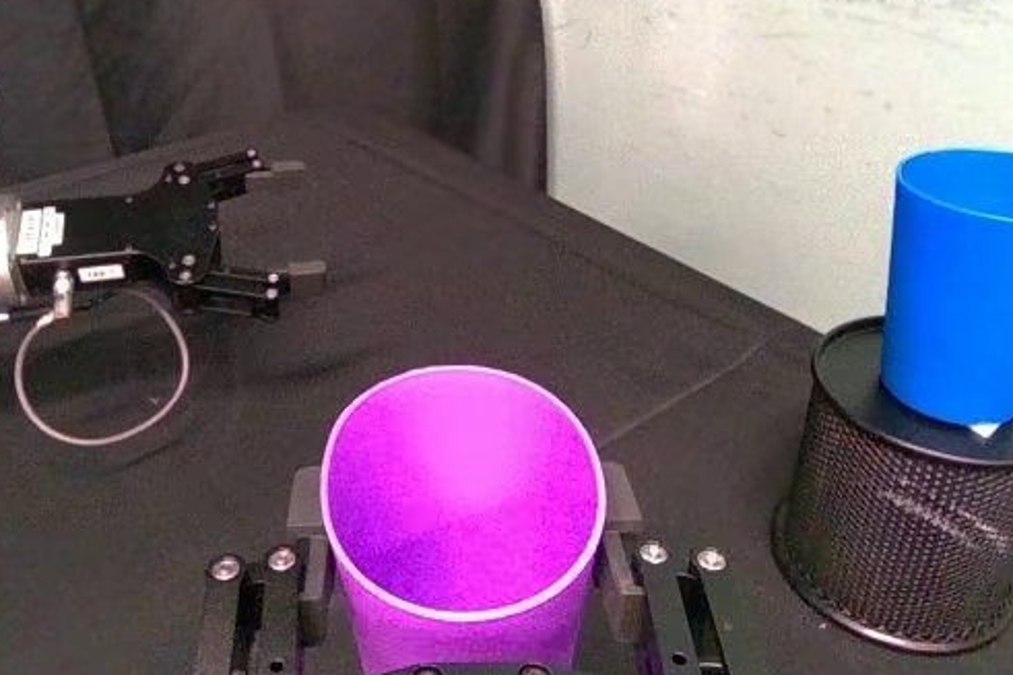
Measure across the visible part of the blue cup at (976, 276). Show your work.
Real span ≈ 9.7 cm
Endpoints: (965, 424), (986, 151)
Span in pixels = √((986 - 965)² + (424 - 151)²) = 274 px
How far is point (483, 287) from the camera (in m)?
0.56
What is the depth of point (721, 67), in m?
0.82
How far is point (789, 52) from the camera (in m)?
0.75
